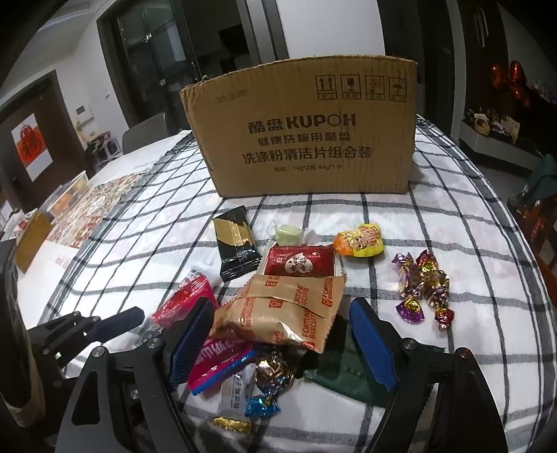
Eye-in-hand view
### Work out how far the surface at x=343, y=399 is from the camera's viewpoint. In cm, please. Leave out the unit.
10.3

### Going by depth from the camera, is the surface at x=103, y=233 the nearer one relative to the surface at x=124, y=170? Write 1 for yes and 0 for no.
1

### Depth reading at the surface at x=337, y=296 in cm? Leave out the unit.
12.0

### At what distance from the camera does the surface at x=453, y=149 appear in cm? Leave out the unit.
28.0

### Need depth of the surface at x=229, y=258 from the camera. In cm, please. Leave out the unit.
18.7

